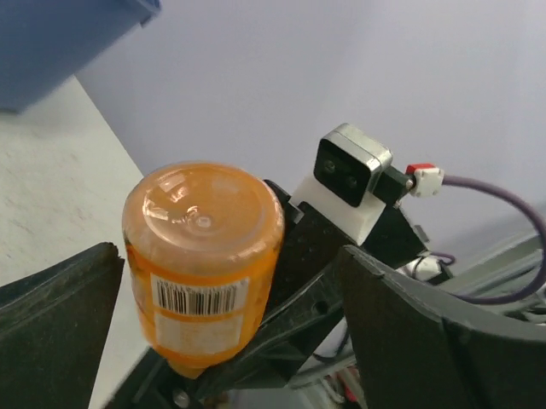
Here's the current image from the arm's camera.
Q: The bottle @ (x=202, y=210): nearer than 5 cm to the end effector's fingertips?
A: Yes.
